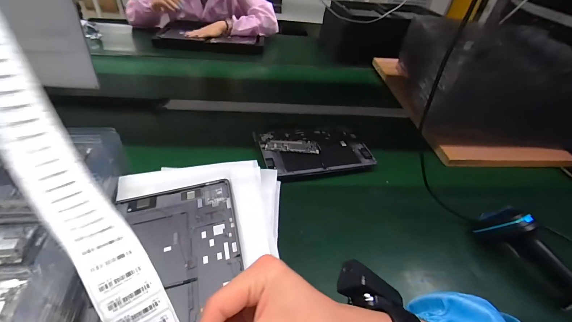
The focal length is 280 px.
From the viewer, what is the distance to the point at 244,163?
44.8 centimetres

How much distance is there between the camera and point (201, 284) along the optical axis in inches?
12.51

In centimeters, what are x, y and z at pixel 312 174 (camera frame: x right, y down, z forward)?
(5.6, 3.0, 59.3)

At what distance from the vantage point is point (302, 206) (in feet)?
1.778

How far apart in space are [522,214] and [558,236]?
0.160 metres

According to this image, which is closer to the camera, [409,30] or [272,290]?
[272,290]

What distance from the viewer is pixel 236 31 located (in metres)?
1.129

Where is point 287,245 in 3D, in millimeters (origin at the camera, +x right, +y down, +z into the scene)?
(3, 149, 492)

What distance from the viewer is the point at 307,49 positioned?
4.345ft

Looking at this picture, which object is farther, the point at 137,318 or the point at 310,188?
the point at 310,188

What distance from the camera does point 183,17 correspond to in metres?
1.256

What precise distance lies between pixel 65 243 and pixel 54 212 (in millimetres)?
35

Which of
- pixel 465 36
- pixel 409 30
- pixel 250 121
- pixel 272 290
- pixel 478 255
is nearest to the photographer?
pixel 272 290

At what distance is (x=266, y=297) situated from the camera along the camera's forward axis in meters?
0.202

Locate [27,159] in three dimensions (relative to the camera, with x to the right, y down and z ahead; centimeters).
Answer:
(-19.2, -0.1, 20.8)

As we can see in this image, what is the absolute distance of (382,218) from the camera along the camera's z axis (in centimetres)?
54.4

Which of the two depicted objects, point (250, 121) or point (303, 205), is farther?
point (250, 121)

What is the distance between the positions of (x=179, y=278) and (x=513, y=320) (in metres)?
0.374

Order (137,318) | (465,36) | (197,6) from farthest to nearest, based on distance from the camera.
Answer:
(197,6)
(465,36)
(137,318)

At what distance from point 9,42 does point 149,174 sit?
24.2 cm

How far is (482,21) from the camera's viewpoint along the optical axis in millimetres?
1006

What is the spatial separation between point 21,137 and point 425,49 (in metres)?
0.963

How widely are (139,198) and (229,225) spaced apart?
0.467 feet
